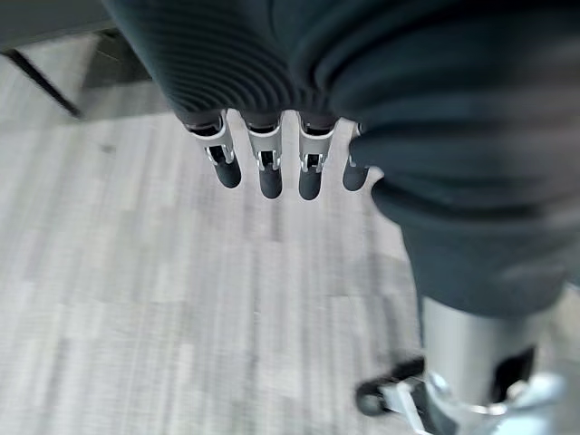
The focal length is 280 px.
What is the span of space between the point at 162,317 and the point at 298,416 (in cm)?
33.1

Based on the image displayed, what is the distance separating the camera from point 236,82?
0.07 metres

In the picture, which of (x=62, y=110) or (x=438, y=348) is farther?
(x=62, y=110)

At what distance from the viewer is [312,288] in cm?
57.2

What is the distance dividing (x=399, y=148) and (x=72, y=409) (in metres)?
0.77

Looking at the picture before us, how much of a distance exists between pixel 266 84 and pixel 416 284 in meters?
0.09

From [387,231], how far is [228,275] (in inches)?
13.61

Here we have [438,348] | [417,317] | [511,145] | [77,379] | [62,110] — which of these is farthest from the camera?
[62,110]

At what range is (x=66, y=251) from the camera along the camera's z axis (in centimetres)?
68.9

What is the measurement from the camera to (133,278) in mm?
636

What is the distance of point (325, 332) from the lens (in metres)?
0.54

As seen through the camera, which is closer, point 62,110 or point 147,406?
point 147,406

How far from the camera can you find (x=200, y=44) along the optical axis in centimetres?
6.2

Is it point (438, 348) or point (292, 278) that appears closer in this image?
point (438, 348)

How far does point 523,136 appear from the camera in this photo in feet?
0.19

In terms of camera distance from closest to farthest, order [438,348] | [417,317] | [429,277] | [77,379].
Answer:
[429,277]
[438,348]
[417,317]
[77,379]

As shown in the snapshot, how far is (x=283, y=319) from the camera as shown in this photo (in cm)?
55.9

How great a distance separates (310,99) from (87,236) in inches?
31.58

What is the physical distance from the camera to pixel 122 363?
0.57m

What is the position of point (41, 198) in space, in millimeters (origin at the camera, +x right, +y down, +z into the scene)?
(-682, -94, 762)

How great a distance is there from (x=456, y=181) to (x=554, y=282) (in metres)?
0.07

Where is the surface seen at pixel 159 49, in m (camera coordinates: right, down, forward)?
(-0.031, -0.041, 0.064)

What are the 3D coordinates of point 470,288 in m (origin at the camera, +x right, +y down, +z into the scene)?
(0.061, 0.019, 0.101)
